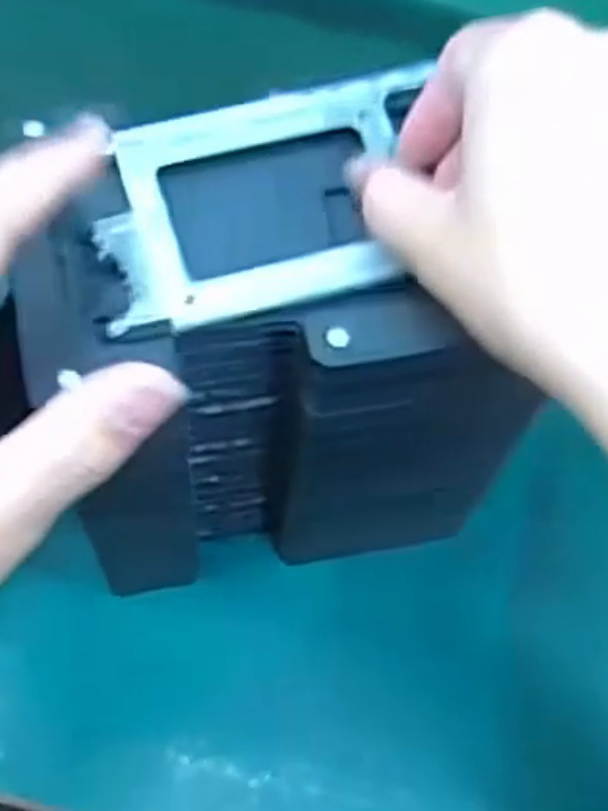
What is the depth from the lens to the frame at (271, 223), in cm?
31.1
